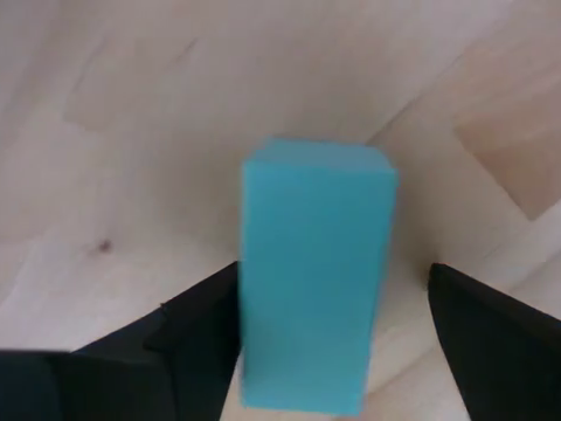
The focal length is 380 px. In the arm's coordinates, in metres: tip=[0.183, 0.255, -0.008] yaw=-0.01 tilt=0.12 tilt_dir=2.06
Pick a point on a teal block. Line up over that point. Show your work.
Teal block: at (314, 275)
Going straight down, the gripper lands at: (341, 280)
Error right in the image ~ -0.006 m
Error up in the image ~ 0.013 m
Image right, in the arm's axes = (cos(yaw), sin(yaw)) = (cos(-0.01), sin(-0.01)) = (1.000, -0.010)
Image up, in the arm's axes = (-sin(yaw), cos(yaw)) = (0.010, 1.000)
Move = error right * image right + error up * image up = -0.006 * (1.000, -0.010) + 0.013 * (0.010, 1.000) = (-0.006, 0.013) m
Target = tip + move = (0.183, 0.255) + (-0.006, 0.013) = (0.177, 0.268) m
Distance to move = sqrt((-0.006)**2 + 0.013**2) = 0.014 m
Lined up before moving (within 0.02 m)? 0.014 < 0.02, so yes
